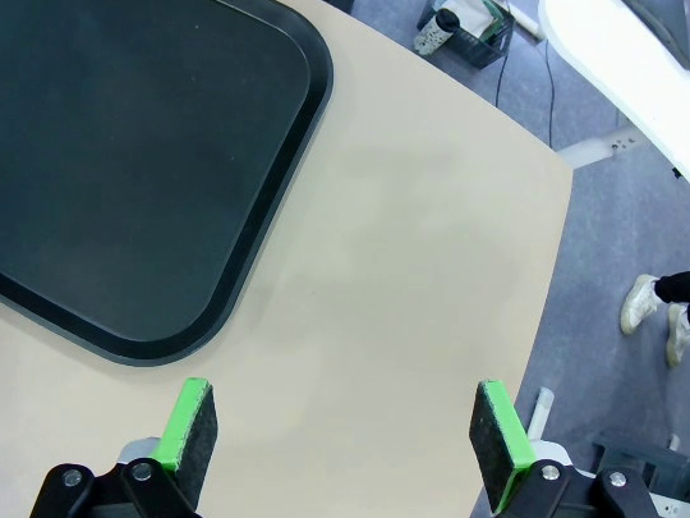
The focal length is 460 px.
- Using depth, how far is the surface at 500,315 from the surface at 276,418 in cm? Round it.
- approx. 19 cm
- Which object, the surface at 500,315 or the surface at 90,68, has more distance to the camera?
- the surface at 500,315
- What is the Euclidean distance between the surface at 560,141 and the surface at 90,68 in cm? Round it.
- approx. 169 cm
